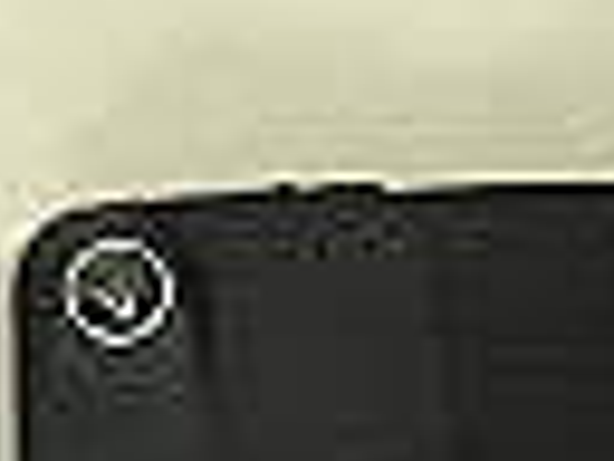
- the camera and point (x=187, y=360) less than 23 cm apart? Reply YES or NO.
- NO.
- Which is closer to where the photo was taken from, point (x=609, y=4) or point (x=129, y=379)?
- Point (x=129, y=379).
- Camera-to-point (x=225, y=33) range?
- 83 cm.
